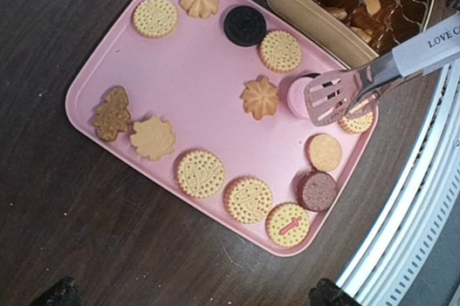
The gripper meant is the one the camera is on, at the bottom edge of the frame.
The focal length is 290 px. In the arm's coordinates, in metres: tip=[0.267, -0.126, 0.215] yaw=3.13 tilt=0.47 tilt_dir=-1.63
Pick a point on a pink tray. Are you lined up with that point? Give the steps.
Pink tray: at (186, 77)
Spot straight below the gripper: (191, 206)
Offset right in the image ≈ -0.006 m
Offset up in the image ≈ 0.135 m
Image right, in the arm's axes = (cos(yaw), sin(yaw)) = (cos(3.13), sin(3.13)) = (-1.000, 0.012)
Image up, in the arm's axes = (-sin(yaw), cos(yaw)) = (-0.012, -1.000)
Move = offset right × image right + offset up × image up = -0.006 × (-1.000, 0.012) + 0.135 × (-0.012, -1.000) = (0.004, -0.135) m
Goal = tip + move = (0.267, -0.126) + (0.004, -0.135) = (0.271, -0.261) m
Distance to move = √(0.004² + (-0.135)²) = 0.135 m
Lined up (within 0.02 m)? 0.135 ≥ 0.02, so no
